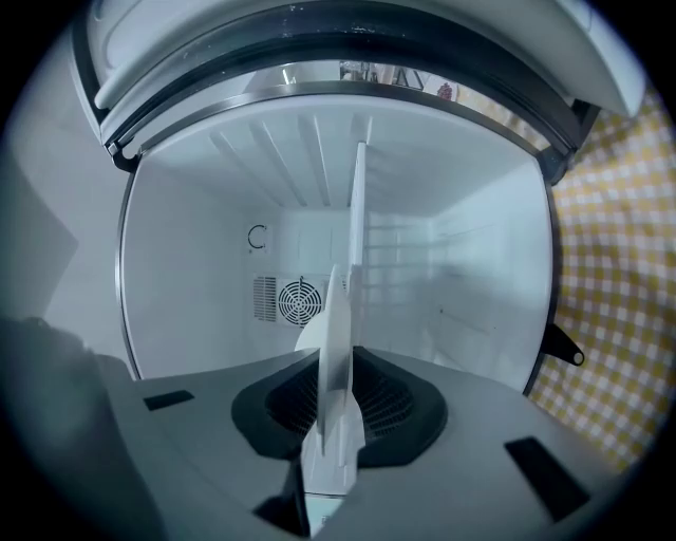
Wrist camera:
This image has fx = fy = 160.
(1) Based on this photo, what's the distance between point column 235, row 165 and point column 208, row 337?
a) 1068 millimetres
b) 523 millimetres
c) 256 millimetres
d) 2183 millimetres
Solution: c)
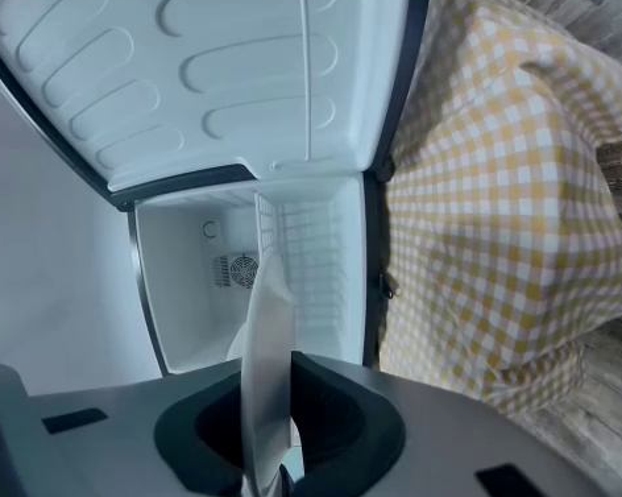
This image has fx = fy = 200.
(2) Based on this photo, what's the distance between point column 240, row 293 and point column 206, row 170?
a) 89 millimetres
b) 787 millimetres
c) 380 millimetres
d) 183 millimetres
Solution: c)
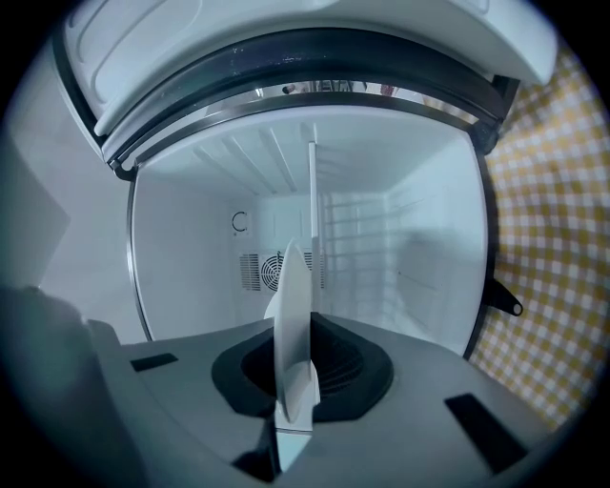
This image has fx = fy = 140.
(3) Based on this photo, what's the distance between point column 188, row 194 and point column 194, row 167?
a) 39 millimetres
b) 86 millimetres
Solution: b)
